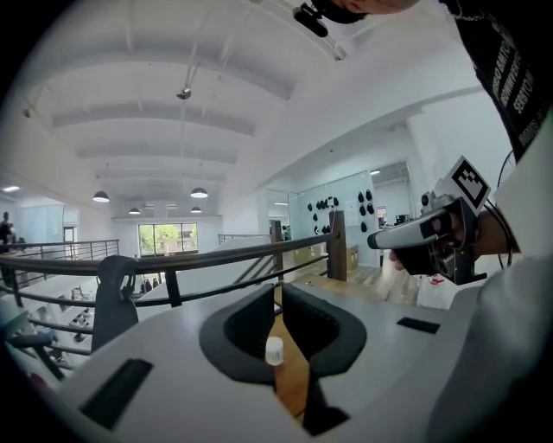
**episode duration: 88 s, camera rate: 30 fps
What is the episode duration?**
88 s

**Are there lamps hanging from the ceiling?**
Yes, there are.

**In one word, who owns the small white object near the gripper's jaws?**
Unknown

**Please determine how far apart the dark railing at (215,260) and the point at (346,219) are. Use metres.**
3.36 meters.

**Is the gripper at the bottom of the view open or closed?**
It's open.

**I'd like to know how much farther the point at (346,219) is than the dark railing at (215,260) from where the camera is. Use metres.**
2.56 meters.

**Between the point at (351,266) and the point at (339,264), what's the distance in metres?**
1.71 meters.

